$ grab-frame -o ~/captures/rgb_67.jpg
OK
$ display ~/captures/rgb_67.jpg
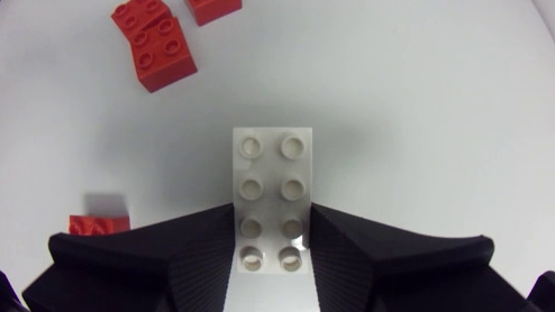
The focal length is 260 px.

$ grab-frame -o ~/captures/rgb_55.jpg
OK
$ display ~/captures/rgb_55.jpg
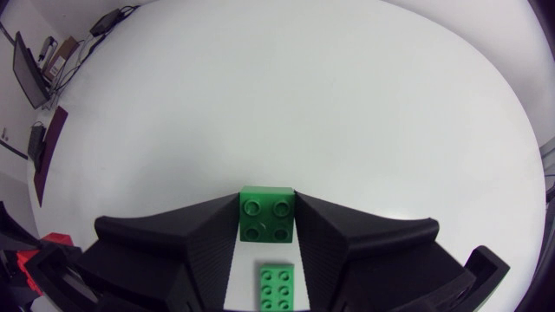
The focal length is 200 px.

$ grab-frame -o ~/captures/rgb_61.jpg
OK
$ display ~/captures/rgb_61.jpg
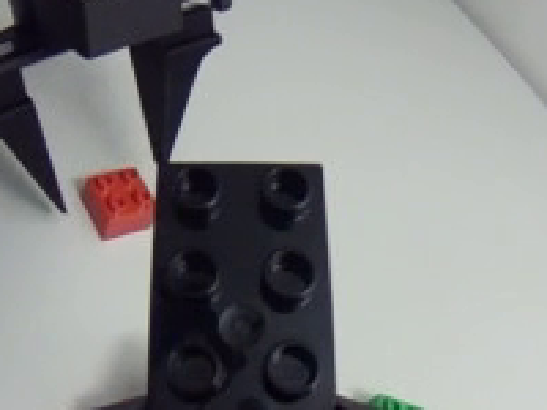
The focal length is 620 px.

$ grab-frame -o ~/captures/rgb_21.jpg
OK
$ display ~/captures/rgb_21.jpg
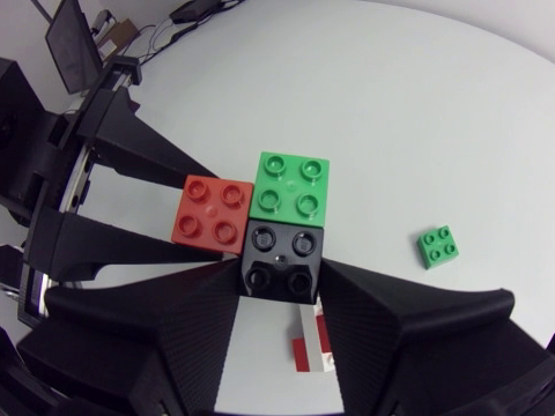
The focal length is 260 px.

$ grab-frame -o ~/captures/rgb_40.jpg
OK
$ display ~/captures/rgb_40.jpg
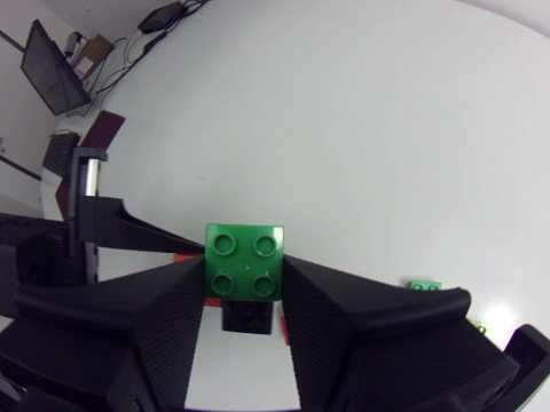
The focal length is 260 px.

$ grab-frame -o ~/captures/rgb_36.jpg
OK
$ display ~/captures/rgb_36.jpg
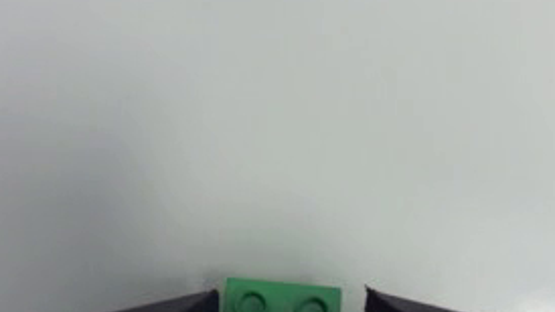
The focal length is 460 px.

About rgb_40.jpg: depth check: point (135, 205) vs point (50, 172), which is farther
point (50, 172)

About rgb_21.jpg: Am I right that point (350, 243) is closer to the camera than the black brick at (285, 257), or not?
No.

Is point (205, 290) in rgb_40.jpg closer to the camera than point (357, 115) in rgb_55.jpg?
Yes.

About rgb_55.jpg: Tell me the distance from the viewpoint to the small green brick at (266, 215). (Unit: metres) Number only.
0.100

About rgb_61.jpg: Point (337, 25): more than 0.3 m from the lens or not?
Yes.

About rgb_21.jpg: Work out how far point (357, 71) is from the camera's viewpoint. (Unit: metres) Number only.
0.361

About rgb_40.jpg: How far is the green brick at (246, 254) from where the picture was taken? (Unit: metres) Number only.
0.101

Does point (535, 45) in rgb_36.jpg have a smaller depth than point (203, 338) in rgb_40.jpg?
Yes.

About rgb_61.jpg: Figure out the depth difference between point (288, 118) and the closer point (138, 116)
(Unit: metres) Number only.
0.067

